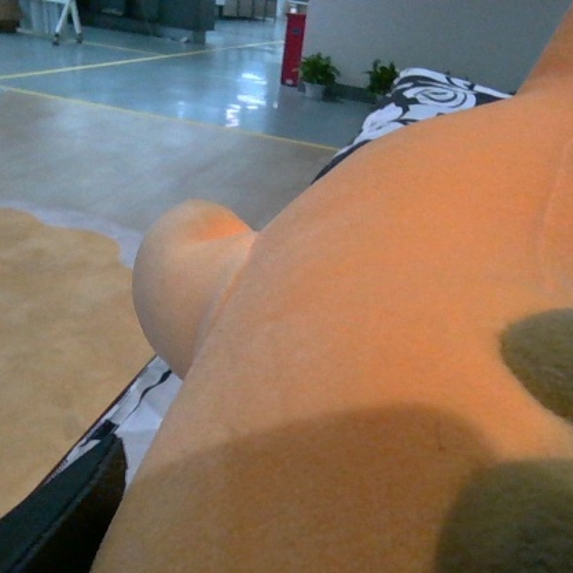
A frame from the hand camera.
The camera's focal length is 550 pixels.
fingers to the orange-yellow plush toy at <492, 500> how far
Distance is 3.6cm.
